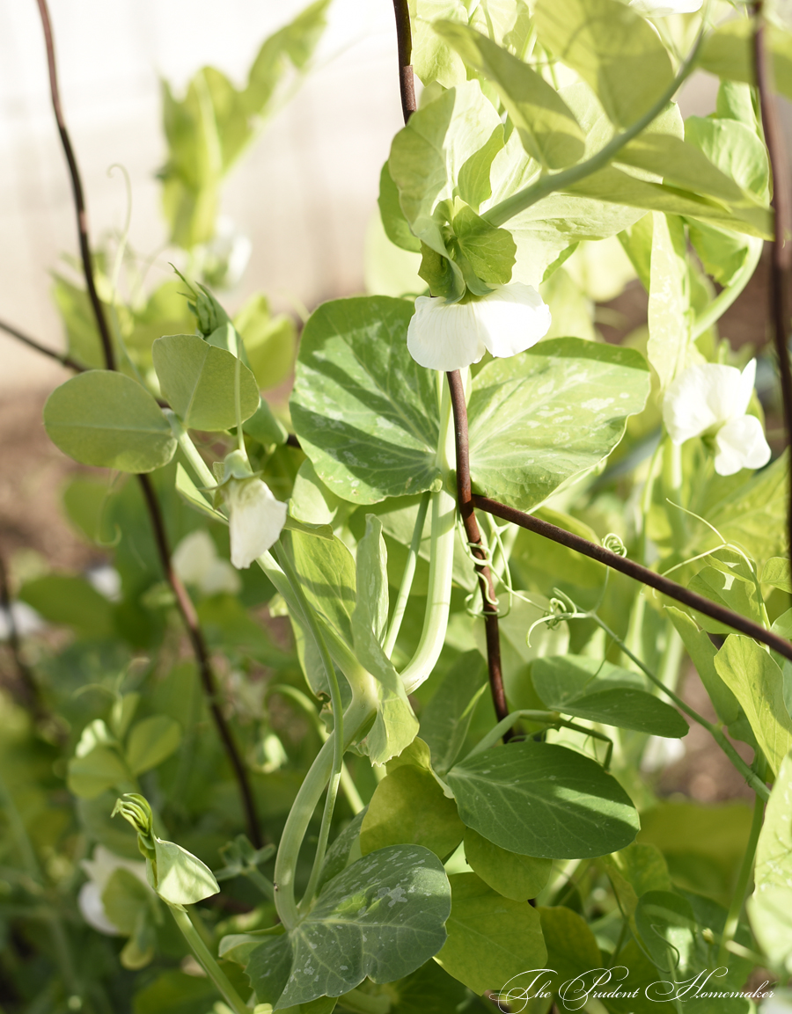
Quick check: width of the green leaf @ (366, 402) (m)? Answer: 0.048 m
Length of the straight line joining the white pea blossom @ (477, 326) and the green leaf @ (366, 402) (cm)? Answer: 7.5 cm
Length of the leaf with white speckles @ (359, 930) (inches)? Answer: 2.5 in
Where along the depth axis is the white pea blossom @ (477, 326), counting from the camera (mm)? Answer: 299 mm
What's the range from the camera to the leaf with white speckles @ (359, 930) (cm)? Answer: 32.0 cm
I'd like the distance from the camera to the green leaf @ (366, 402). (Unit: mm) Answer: 366 mm
